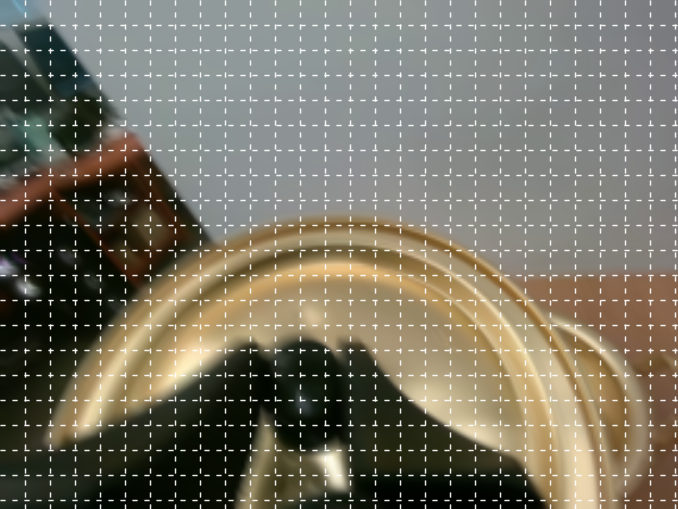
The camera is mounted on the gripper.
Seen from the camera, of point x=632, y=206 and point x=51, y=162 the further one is point x=51, y=162.
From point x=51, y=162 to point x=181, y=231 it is 0.70 m.
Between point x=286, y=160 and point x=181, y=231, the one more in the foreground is point x=286, y=160.
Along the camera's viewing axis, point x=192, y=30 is 0.36 m out.
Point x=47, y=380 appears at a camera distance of 1.85 m.
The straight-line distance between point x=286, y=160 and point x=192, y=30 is 0.15 m.
